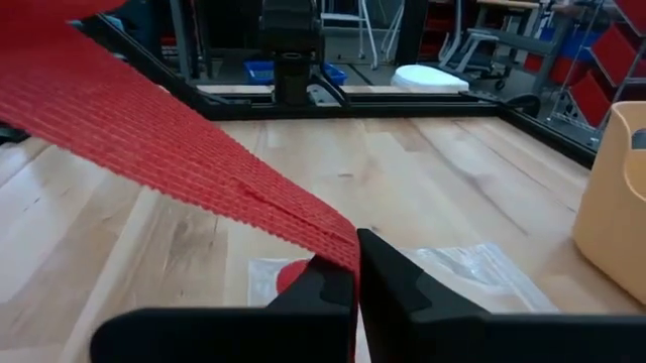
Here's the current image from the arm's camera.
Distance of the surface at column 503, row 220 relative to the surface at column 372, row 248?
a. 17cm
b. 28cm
b
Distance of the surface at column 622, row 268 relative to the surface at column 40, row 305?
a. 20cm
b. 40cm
b
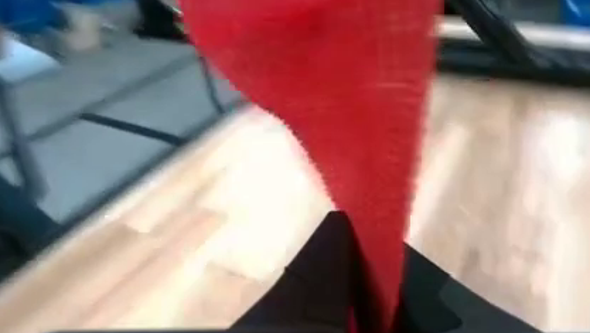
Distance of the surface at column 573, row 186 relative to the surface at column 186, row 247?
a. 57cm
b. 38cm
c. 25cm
c
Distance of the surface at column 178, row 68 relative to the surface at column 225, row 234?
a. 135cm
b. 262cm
b
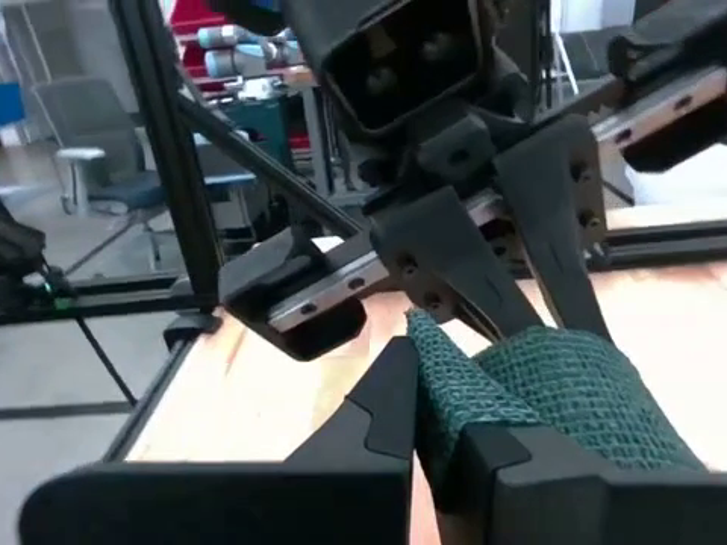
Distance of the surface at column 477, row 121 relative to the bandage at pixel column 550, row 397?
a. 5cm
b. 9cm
b
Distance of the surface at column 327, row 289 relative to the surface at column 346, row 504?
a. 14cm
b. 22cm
a
